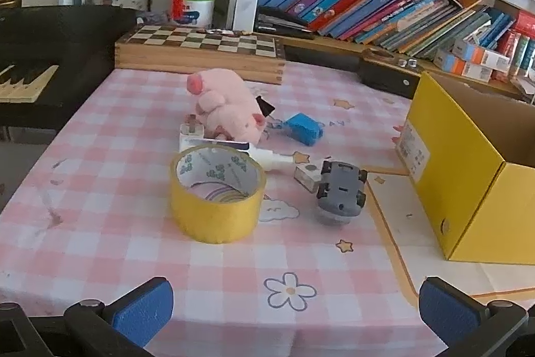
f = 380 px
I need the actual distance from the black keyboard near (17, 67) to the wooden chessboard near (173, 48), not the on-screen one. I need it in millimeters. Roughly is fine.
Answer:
271 mm
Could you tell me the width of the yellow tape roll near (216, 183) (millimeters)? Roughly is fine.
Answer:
76 mm
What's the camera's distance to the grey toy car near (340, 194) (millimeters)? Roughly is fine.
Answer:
334 mm
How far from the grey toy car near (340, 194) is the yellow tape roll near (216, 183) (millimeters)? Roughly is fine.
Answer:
126 mm
